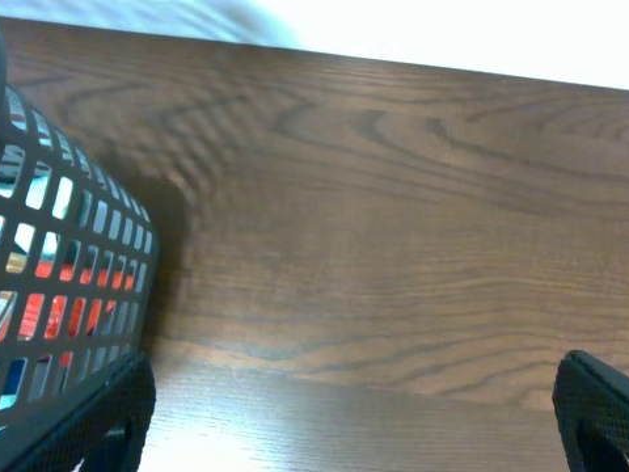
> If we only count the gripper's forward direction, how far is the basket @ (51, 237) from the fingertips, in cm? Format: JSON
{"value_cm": 15.3}
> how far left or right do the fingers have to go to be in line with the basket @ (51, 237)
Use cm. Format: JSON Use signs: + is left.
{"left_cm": 18.2}
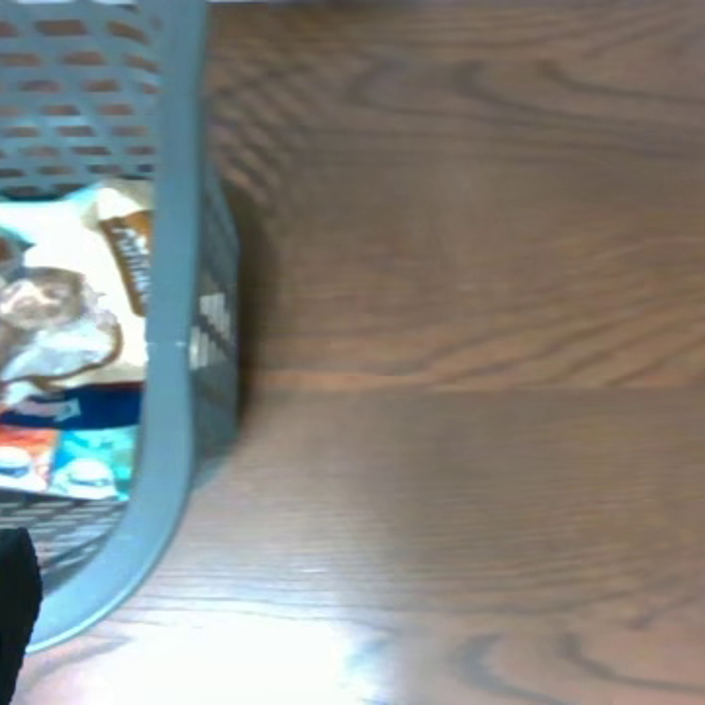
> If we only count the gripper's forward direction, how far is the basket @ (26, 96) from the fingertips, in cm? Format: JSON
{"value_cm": 33.1}
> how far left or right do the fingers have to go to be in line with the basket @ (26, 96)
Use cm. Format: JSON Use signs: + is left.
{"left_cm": 21.8}
